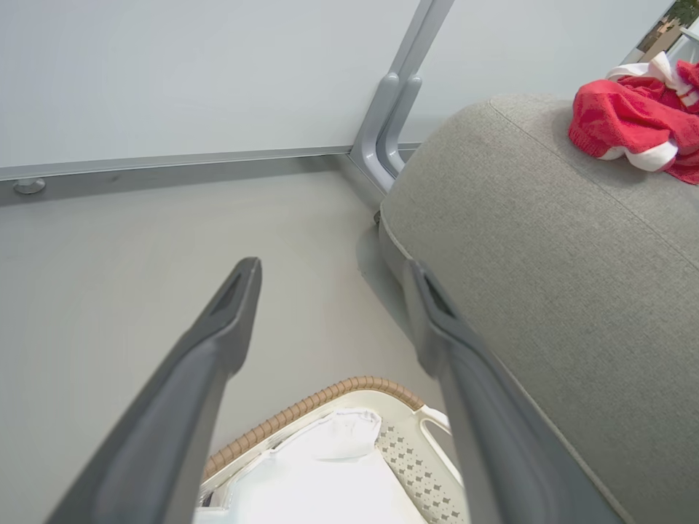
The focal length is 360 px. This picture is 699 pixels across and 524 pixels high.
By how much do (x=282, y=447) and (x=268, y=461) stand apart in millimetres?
15

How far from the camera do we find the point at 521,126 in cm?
40.1

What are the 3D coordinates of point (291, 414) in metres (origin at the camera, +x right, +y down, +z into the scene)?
(-0.043, 0.113, 0.265)

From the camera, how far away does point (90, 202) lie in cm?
46.0

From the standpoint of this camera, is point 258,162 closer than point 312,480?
No

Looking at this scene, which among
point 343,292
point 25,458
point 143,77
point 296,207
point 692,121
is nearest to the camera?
point 25,458

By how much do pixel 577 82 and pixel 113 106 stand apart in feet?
4.000

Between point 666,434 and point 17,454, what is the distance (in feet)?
1.861

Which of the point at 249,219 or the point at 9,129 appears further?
the point at 249,219

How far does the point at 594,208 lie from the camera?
0.354m

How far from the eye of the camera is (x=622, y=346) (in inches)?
13.49

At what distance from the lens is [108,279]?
0.407 metres

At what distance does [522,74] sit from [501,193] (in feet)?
2.153

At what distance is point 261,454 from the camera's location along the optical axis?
27.2 cm

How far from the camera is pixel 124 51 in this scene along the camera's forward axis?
14.14 inches

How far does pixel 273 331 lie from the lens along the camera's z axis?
46.1 centimetres

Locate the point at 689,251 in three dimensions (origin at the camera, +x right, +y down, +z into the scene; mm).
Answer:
(297, -9, 324)

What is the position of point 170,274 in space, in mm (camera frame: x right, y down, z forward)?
(-231, 17, 446)

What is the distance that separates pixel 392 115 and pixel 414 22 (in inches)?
6.41

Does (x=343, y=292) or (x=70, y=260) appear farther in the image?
(x=343, y=292)

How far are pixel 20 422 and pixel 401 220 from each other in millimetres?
465

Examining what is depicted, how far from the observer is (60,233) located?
0.413 m

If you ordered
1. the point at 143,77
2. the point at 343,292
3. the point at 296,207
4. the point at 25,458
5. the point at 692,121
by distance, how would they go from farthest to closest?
1. the point at 296,207
2. the point at 343,292
3. the point at 143,77
4. the point at 692,121
5. the point at 25,458
